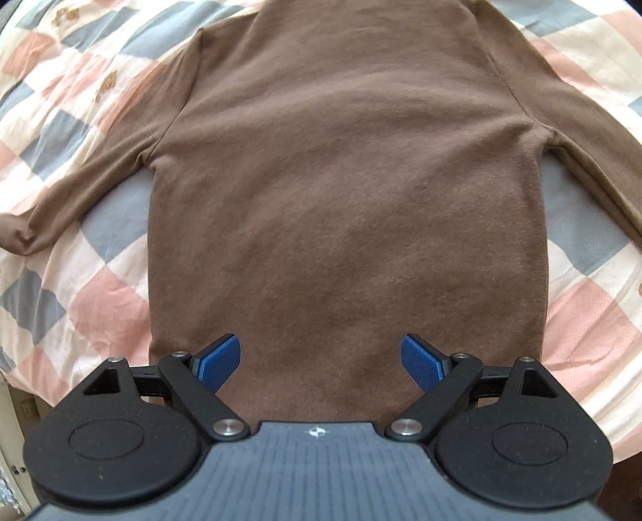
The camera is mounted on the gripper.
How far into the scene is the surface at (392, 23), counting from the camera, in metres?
0.219 m from the camera.
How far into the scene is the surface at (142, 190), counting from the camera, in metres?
0.269 m from the camera.
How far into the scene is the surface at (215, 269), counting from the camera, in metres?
0.249 m from the camera.
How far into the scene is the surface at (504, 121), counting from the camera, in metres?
0.188 m from the camera.
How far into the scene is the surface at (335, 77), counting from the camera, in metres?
0.233 m from the camera.
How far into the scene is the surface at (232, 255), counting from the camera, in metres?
0.245 m from the camera.
